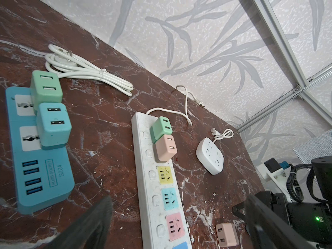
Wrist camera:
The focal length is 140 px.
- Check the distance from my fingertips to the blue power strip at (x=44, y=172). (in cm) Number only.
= 18.0
